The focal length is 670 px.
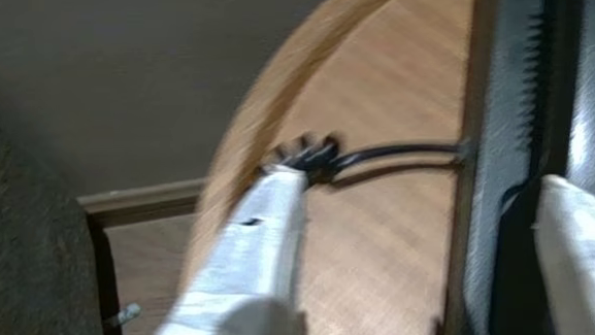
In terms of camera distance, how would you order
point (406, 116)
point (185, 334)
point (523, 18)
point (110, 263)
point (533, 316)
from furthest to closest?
point (110, 263) > point (406, 116) > point (523, 18) > point (533, 316) > point (185, 334)

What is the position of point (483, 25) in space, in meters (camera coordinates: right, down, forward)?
(0.073, -0.055, 0.262)

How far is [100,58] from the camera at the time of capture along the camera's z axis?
53.8 centimetres

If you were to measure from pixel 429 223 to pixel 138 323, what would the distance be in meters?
0.640

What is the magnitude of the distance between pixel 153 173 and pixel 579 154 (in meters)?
0.600

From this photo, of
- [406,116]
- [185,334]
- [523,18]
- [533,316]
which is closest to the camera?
[185,334]

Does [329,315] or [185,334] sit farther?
[329,315]

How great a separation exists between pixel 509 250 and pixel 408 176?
64mm

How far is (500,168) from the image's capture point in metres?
0.227

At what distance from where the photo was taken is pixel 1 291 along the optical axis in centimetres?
48.5

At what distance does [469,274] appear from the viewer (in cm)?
22.3

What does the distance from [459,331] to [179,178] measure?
0.583 meters

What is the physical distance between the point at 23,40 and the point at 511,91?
1.262 feet

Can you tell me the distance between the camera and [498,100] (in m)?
0.232

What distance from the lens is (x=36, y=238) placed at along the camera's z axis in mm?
573

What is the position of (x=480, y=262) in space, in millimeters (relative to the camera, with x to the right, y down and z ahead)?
(62, 32, 223)

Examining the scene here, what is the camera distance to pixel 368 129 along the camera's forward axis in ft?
0.926

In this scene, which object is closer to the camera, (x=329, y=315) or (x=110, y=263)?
(x=329, y=315)

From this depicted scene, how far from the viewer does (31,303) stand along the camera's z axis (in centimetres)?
53.4

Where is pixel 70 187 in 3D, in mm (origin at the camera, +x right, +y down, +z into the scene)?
(-233, 22, 732)

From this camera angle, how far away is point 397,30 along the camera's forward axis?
11.74 inches

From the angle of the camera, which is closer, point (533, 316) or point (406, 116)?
point (533, 316)

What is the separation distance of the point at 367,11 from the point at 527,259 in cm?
14.0
